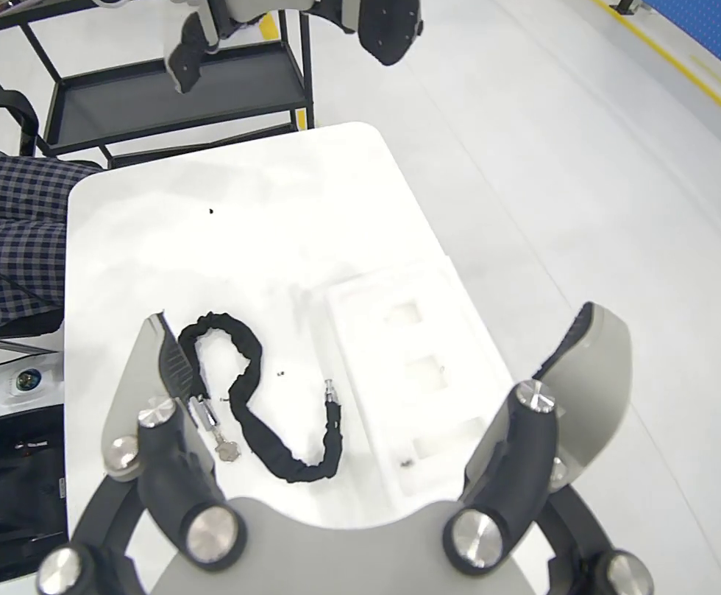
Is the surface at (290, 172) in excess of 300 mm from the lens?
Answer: yes
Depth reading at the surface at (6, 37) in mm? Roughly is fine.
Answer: 1883
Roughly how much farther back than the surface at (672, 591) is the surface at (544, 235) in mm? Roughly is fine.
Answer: 556
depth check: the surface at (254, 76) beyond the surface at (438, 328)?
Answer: yes
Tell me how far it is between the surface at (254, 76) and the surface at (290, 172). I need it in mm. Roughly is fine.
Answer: 672
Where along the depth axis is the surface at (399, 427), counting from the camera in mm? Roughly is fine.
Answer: 444
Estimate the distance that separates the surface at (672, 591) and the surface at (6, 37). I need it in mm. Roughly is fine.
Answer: 3967
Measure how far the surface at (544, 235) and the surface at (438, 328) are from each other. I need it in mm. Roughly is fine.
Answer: 1155
